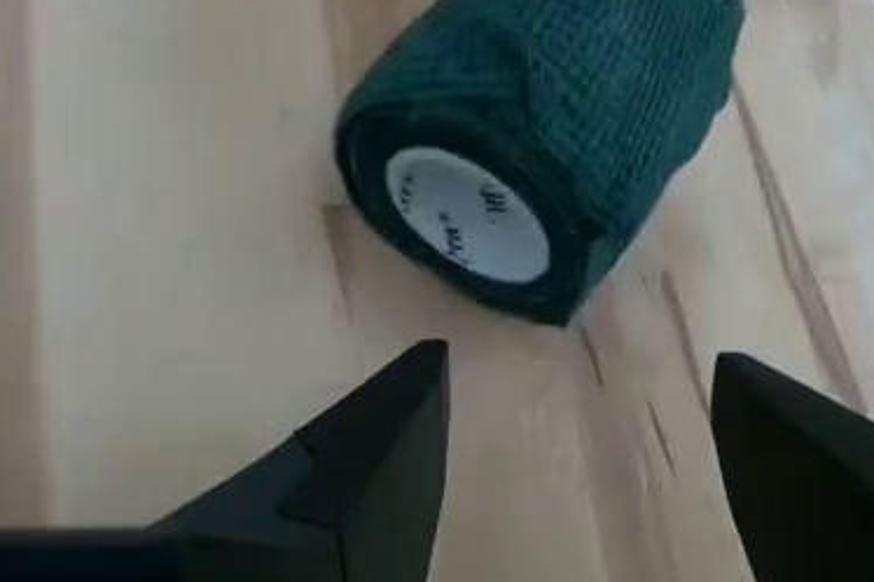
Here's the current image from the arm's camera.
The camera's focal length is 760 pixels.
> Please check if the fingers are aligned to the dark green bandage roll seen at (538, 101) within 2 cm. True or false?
False
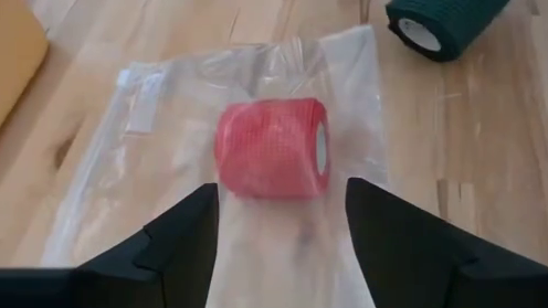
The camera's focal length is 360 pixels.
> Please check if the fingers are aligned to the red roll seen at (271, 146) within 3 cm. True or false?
True
